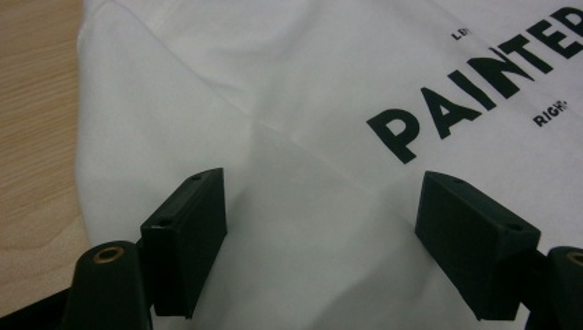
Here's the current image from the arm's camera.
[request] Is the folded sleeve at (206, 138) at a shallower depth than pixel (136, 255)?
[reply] No
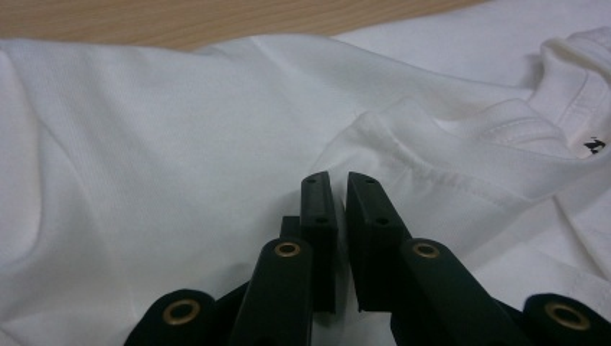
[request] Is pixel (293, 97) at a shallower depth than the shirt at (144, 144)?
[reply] No
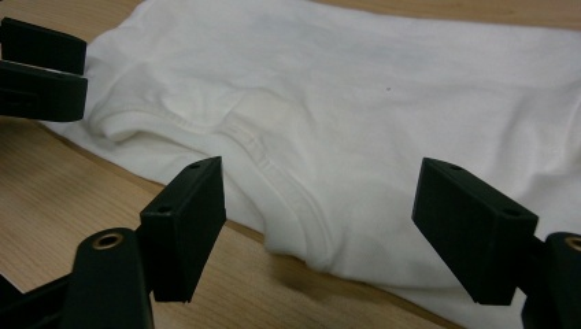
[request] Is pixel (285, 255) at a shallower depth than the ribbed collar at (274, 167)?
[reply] Yes
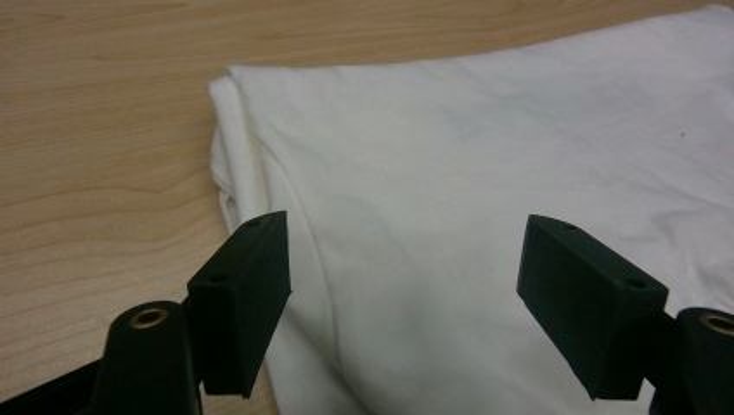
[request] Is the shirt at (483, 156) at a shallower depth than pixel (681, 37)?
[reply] Yes
